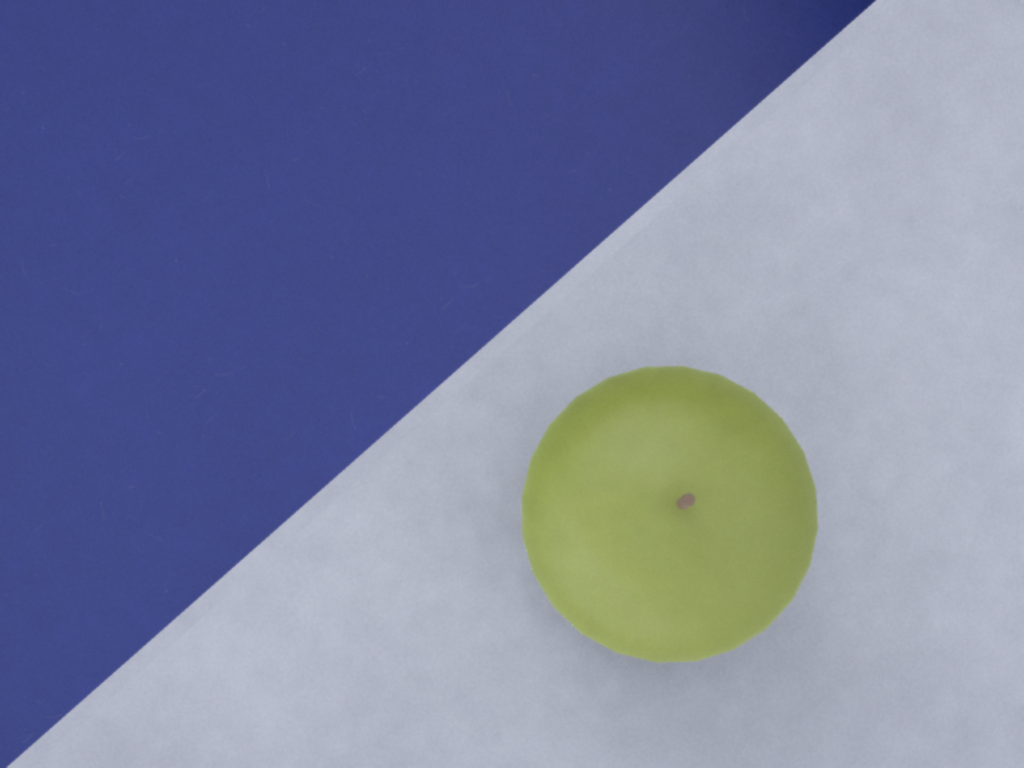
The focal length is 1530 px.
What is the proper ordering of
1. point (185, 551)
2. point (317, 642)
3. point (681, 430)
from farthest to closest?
1. point (185, 551)
2. point (317, 642)
3. point (681, 430)

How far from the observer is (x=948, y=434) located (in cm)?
36.3

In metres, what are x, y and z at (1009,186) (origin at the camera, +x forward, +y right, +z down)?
(0.372, 0.121, -0.048)

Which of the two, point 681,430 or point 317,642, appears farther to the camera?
point 317,642

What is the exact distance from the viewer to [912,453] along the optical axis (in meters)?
0.362

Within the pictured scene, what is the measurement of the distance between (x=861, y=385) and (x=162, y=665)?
6.99 inches

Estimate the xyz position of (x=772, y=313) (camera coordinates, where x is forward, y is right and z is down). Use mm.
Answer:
(367, 63, -17)

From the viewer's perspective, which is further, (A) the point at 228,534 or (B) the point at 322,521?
(A) the point at 228,534

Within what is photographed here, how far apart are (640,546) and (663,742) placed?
72 millimetres

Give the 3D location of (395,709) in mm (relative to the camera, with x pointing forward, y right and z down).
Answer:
(353, -27, 75)

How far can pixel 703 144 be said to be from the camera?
1010 mm

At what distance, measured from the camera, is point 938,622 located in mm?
356

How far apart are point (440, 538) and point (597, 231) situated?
66.0 cm

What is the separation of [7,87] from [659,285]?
30.16 inches

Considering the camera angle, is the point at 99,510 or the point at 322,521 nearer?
the point at 322,521

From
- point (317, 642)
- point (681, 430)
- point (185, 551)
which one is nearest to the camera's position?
point (681, 430)

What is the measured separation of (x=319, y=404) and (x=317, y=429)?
1.6 cm

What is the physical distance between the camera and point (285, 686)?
13.94 inches

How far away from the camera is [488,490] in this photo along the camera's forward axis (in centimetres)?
36.1

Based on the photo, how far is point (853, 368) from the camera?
36.5 cm

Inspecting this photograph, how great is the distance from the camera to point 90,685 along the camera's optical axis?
0.957 m

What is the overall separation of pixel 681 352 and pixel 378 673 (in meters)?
0.104

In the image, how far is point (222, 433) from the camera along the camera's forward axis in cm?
98.1
